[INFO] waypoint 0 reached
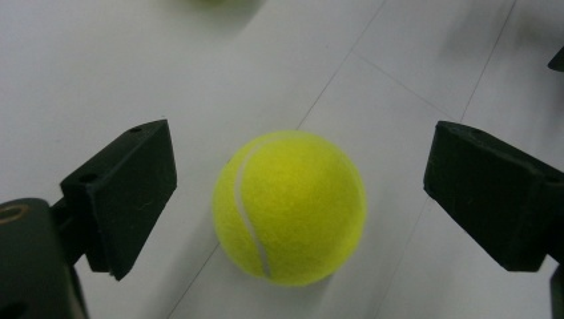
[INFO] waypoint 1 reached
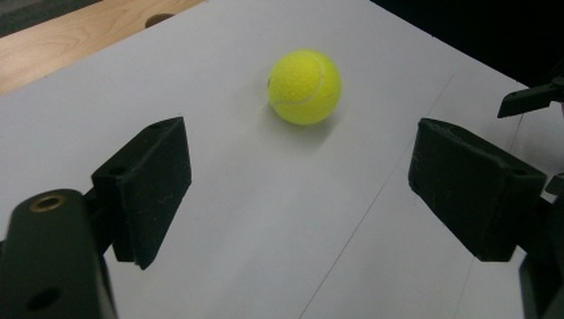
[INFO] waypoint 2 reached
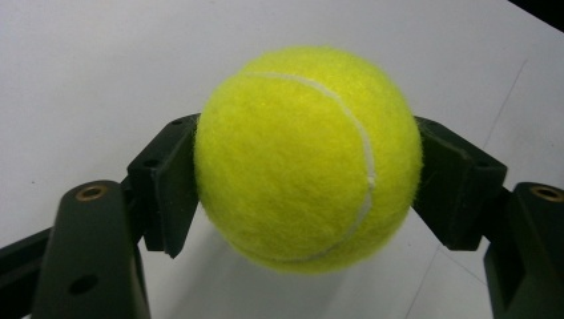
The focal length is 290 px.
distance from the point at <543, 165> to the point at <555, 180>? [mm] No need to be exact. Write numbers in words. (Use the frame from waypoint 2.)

twelve millimetres

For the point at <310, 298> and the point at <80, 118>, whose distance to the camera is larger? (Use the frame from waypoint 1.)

the point at <80, 118>

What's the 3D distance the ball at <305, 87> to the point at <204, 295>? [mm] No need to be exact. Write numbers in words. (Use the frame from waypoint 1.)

one hundred seventy millimetres

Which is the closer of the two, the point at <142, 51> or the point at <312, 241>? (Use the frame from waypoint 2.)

the point at <312, 241>

